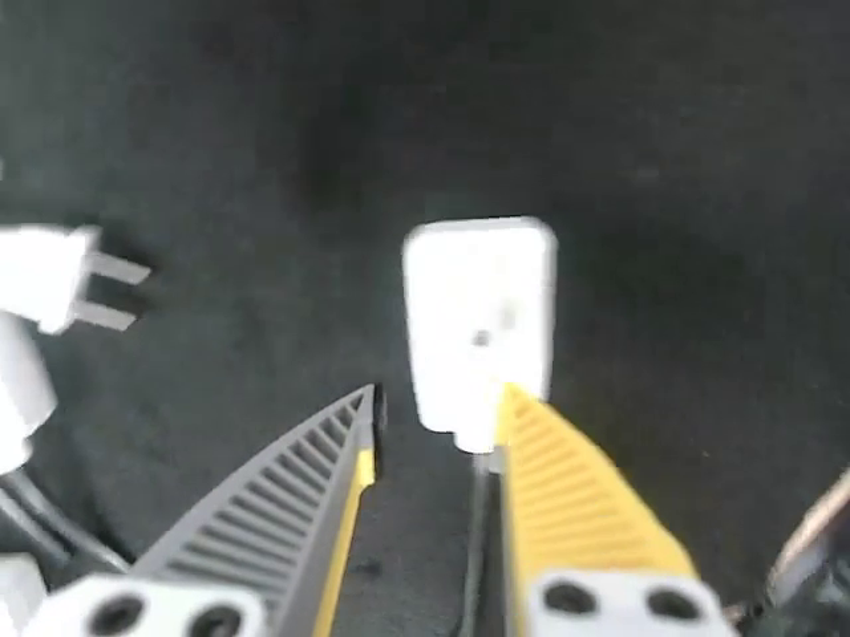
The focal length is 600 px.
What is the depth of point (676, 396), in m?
0.164
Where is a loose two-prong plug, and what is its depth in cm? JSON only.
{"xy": [61, 280], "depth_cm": 14.9}
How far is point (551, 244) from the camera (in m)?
0.153
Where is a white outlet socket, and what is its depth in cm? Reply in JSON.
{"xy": [478, 319], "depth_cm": 15.7}
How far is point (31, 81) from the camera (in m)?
0.147
